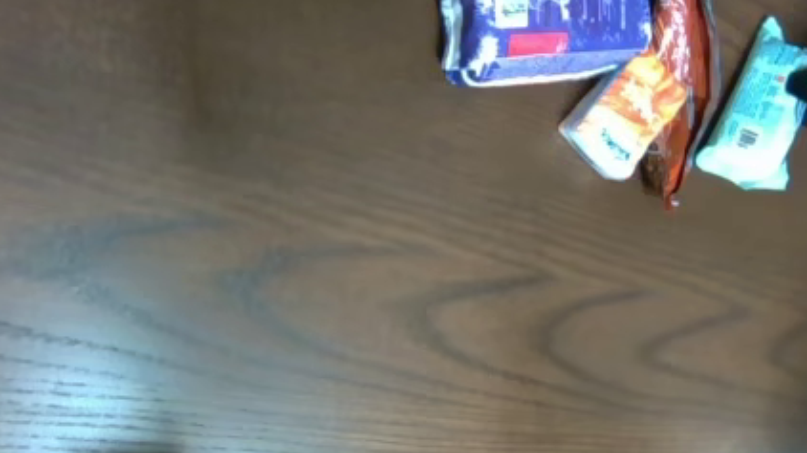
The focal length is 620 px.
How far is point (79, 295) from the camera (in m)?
0.320
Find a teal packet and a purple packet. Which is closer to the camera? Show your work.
Teal packet: at (742, 153), depth ≈ 45.8 cm
Purple packet: at (547, 14), depth ≈ 34.8 cm
Compare the depths: 34.8 < 45.8
Answer: purple packet
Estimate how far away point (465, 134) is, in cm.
39.7
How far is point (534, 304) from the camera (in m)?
0.434
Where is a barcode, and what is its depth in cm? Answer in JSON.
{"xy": [505, 0], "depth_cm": 33.7}
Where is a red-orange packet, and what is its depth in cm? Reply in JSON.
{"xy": [683, 33], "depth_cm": 41.0}
